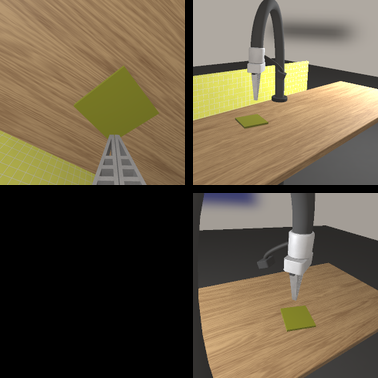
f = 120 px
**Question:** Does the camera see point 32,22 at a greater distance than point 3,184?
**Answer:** No

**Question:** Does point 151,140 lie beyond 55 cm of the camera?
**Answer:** No

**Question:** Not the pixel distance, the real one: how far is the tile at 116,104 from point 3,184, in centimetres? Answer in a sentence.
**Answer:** Between the tile at 116,104 and point 3,184, the distance is 53.3 cm.

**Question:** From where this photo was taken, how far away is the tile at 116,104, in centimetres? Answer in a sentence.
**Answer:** The camera sees the tile at 116,104 at a depth of 21.4 cm.

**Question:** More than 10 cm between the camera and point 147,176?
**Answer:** Yes

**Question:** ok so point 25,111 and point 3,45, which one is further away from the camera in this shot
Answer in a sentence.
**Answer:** Comparing point 3,45 and point 25,111, the more distant object is point 25,111.

